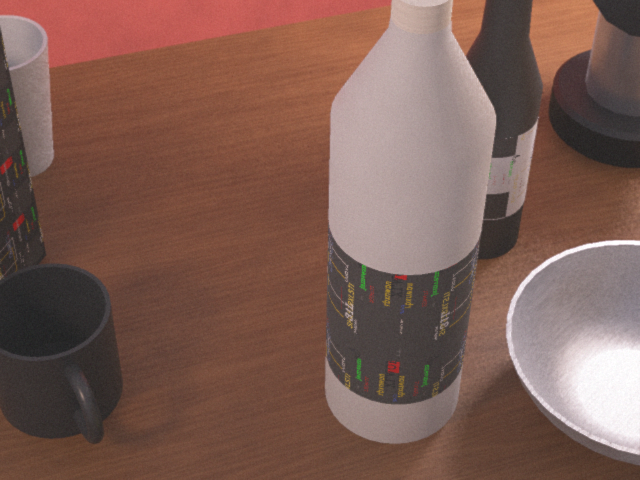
Of point (x=343, y=63) and point (x=474, y=102), the camera is farther from point (x=343, y=63).
The z-distance from the camera to the mug at (x=54, y=326) is 0.849 meters.
The scene depth at point (x=408, y=329) is 0.731 meters.
Of the bottle at (x=404, y=227) and point (x=87, y=282), nearest the camera position is the bottle at (x=404, y=227).
The depth of point (x=329, y=275) is 0.750 meters.
Point (x=74, y=315) sits 0.841 meters from the camera.
